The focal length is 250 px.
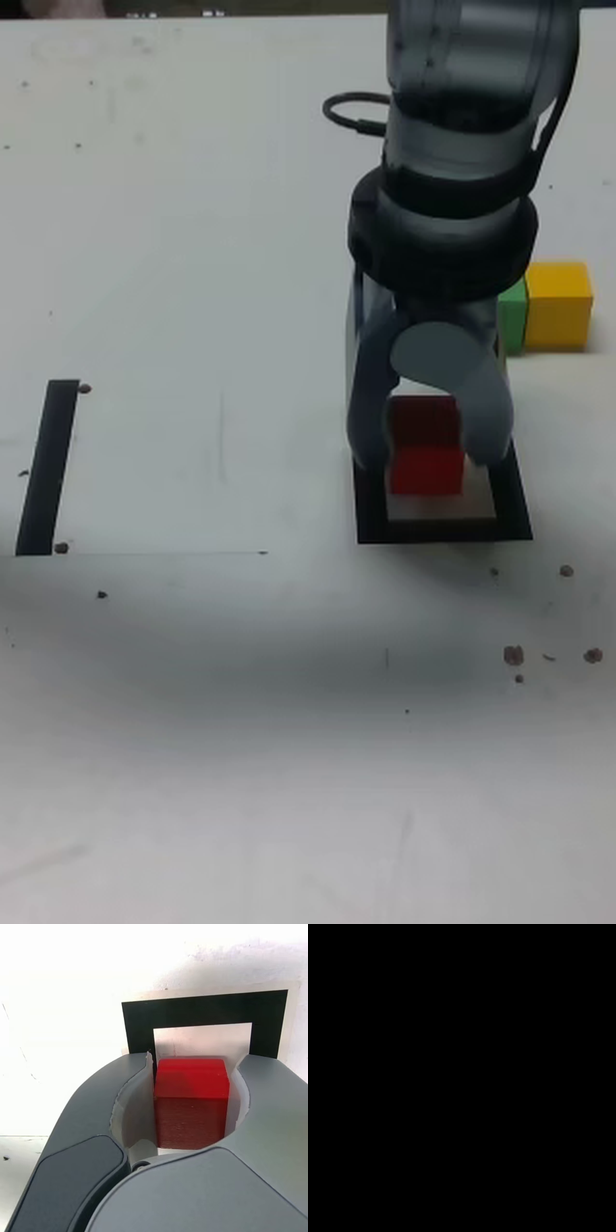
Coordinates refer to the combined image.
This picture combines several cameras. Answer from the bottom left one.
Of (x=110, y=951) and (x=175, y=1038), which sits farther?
(x=175, y=1038)

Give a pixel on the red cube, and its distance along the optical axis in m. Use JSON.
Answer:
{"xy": [191, 1101], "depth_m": 0.127}

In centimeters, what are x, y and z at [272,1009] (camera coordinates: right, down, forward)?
(7.1, -4.1, 15.0)

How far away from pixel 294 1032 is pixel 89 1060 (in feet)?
0.45

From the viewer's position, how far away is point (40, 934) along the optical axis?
0.14 metres

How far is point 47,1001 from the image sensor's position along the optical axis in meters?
0.16

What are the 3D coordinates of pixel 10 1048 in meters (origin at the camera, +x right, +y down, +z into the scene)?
(-0.104, -0.022, 0.178)

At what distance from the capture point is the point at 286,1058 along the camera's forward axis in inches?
6.48

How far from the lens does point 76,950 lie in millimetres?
143

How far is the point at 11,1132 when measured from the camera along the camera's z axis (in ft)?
0.73

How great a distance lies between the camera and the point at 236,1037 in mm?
160

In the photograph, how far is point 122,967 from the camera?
14.5cm

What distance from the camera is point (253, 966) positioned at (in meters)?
0.14

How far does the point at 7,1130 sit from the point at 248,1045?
212 millimetres

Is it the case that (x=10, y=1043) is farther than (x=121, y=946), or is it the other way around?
(x=10, y=1043)

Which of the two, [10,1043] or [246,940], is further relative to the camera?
[10,1043]

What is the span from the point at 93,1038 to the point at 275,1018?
0.380 ft

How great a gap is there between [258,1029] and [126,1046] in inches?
3.36
